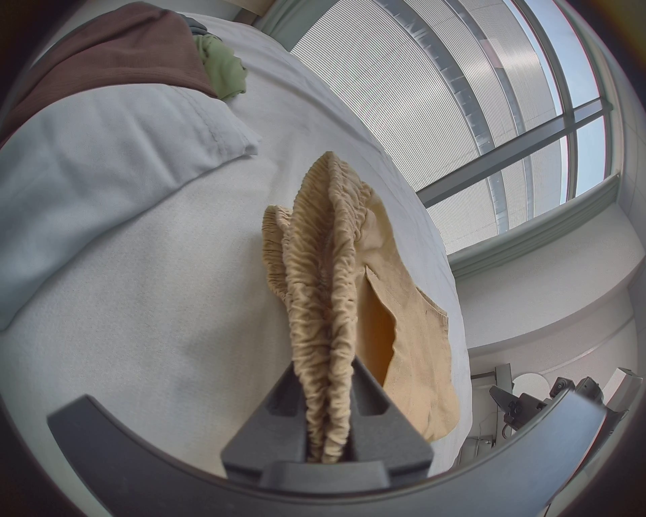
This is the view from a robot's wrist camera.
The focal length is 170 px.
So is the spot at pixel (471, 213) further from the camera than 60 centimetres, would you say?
yes
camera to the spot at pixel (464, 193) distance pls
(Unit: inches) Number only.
41.4
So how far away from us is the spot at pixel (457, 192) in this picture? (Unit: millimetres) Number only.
1069
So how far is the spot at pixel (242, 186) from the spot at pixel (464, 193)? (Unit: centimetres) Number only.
153.4
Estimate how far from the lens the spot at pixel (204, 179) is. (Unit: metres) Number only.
0.106
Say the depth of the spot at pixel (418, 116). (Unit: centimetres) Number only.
80.1
